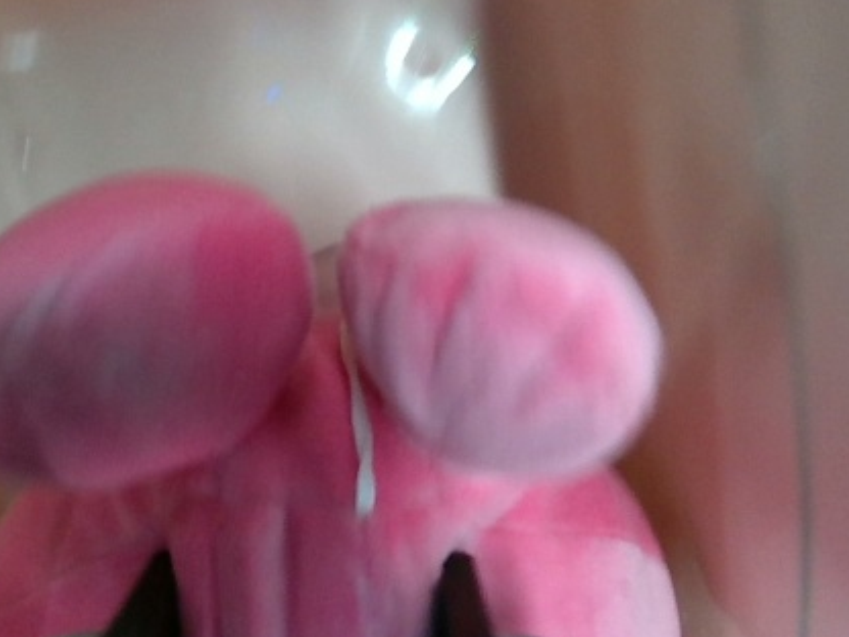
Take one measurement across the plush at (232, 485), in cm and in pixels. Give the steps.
Real size ≈ 13.1 cm
Edge pixels: (15, 485), (623, 485)
Size in the image = 623 - 15 = 608 px
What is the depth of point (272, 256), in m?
0.159
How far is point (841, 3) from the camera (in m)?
0.234
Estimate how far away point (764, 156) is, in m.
0.250
